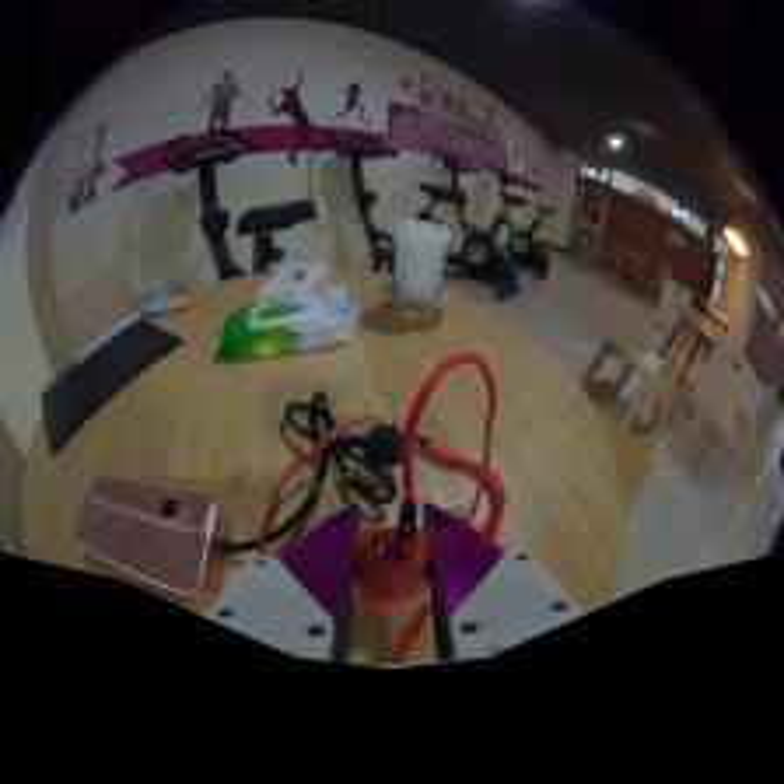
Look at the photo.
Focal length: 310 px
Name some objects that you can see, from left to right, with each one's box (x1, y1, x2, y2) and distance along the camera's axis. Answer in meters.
- orange marker: [140, 294, 196, 315]; 0.502 m
- green wet wipes pack: [214, 287, 360, 360]; 0.378 m
- black power cord: [217, 392, 402, 556]; 0.228 m
- exercise bike: [326, 130, 399, 273]; 1.520 m
- white plastic cup: [392, 220, 452, 301]; 0.402 m
- exercise bike: [416, 150, 522, 301]; 2.851 m
- exercise bike: [497, 172, 556, 280]; 3.582 m

